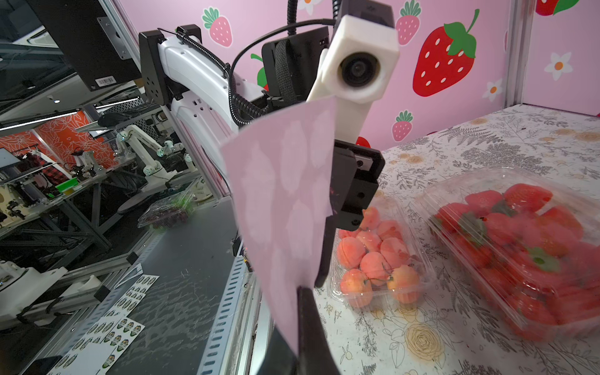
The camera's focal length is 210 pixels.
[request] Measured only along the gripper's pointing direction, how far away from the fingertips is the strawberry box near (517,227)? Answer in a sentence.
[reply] The strawberry box near (517,227) lies ahead of the gripper tips, along the gripper axis, by 147 mm.
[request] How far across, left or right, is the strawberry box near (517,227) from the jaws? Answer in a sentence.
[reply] To line the gripper up with the strawberry box near (517,227), it needs to move 269 mm to the right.
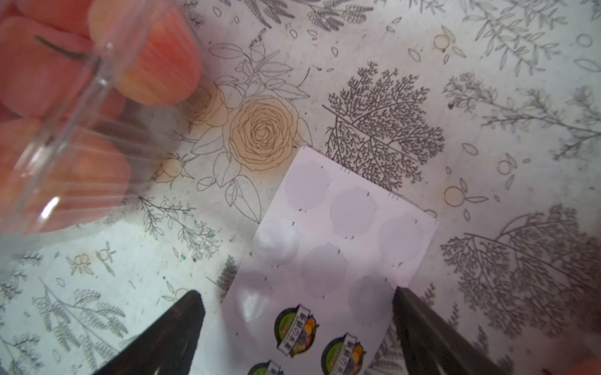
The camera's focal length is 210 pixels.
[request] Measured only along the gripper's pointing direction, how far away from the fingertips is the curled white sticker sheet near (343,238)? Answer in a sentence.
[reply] The curled white sticker sheet lies ahead of the gripper tips, along the gripper axis, by 19 mm.
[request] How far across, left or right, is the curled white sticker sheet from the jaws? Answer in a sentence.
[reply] To line the gripper up with the curled white sticker sheet, it needs to move 22 mm to the right.
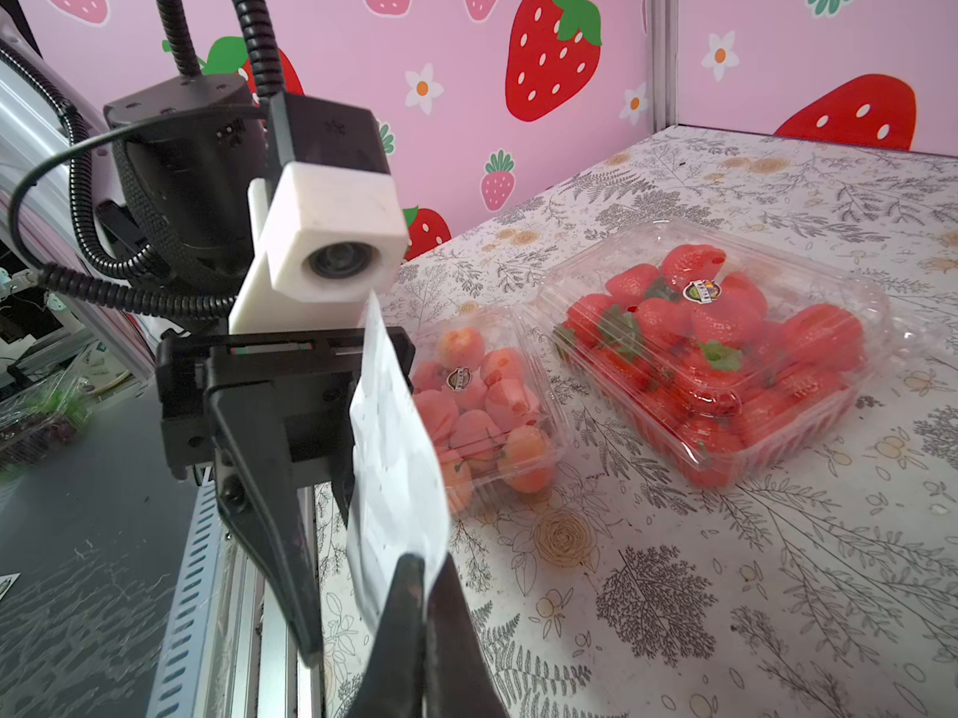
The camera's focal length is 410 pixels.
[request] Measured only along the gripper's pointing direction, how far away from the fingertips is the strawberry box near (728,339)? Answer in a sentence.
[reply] The strawberry box near (728,339) lies ahead of the gripper tips, along the gripper axis, by 186 mm.
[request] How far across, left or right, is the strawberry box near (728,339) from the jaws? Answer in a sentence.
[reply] To line the gripper up with the strawberry box near (728,339), it needs to move 205 mm to the right.
